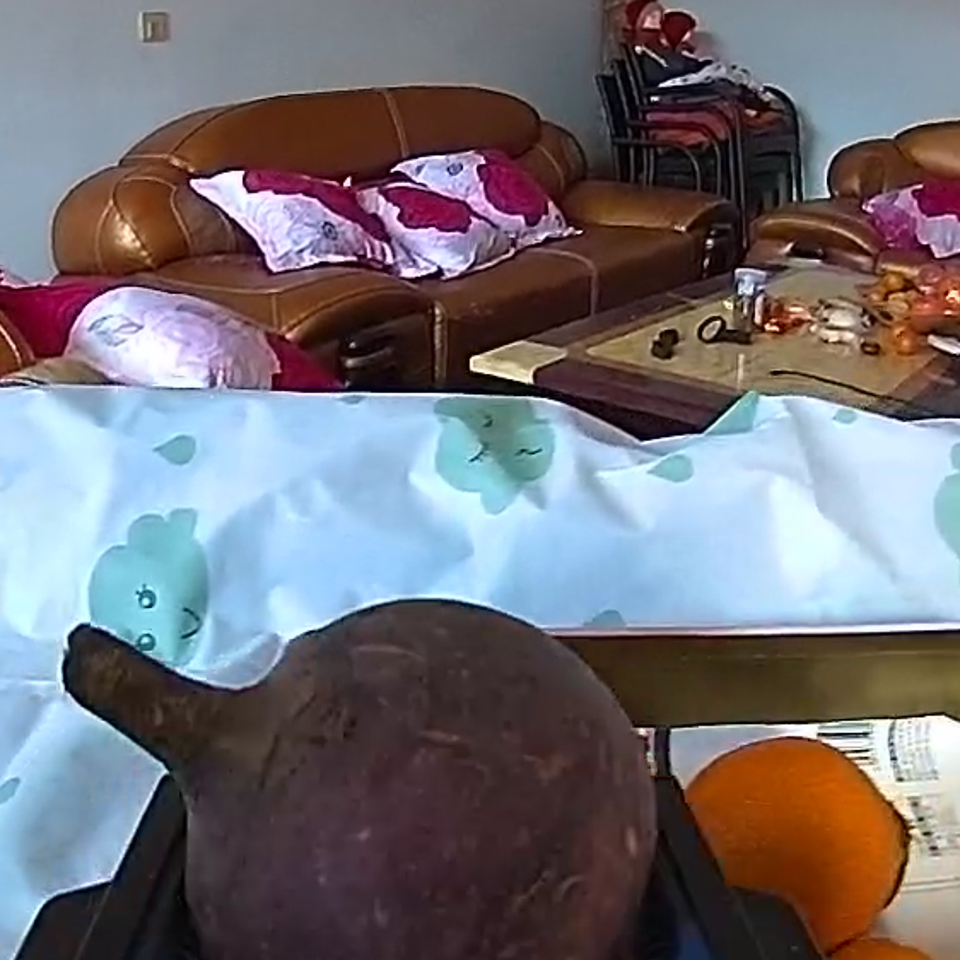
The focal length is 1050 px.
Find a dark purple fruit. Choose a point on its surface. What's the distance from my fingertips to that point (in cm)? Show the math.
Where the fingertips would meet: at (419, 820), depth ~ 12.9 cm
Dark purple fruit: at (421, 815), depth ~ 8.2 cm
Forward = object depth - fingertip depth = 8.2 - 12.9 = -4.7 cm
Right of the fingertips ~ 0.0 cm
Down from the fingertips ~ -1.4 cm
Straight-line distance = sqrt(forward**2 + right**2 + down**2) = sqrt((-4.7)**2 + 0.0**2 + (-1.4)**2) = 4.9 cm
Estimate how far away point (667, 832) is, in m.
0.10
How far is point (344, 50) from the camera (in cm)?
320.8
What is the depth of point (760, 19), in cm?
392.1
